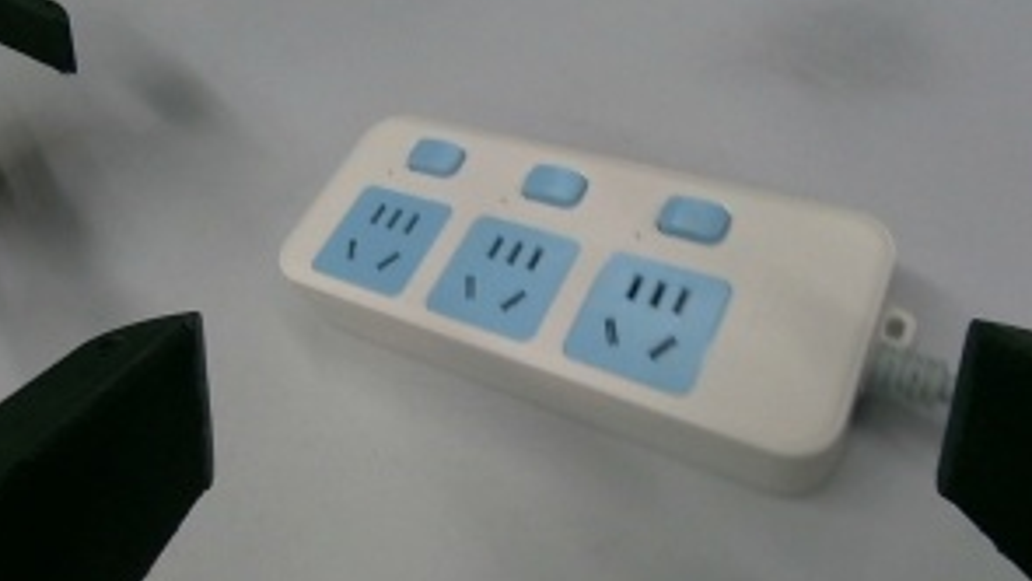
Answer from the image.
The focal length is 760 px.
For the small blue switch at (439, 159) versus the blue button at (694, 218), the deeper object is the small blue switch.
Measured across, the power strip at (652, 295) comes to 7.4 cm.
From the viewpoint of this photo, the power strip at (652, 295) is 19.5 cm away.
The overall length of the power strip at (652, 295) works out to 16.4 cm.
